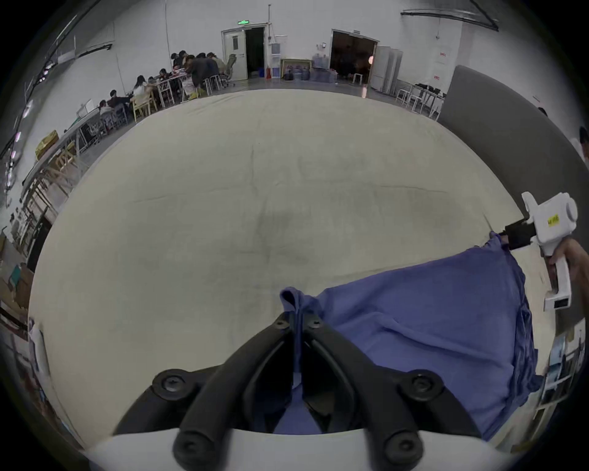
Q1. i need the depth for the surface at 157,325
A rough figure will do.
A1. 135 millimetres

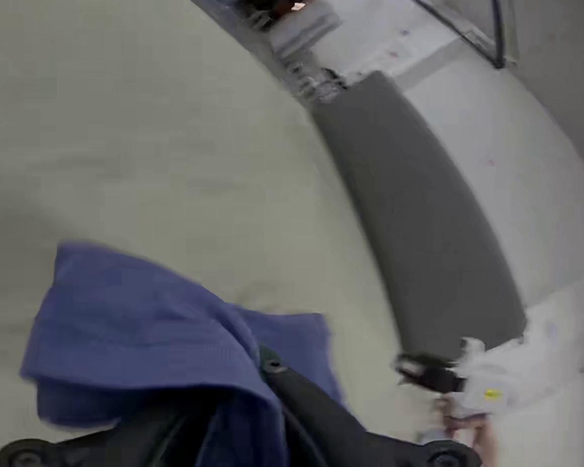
Q2. i need the depth for the surface at 376,158
A rough figure will do.
A2. 1273 millimetres

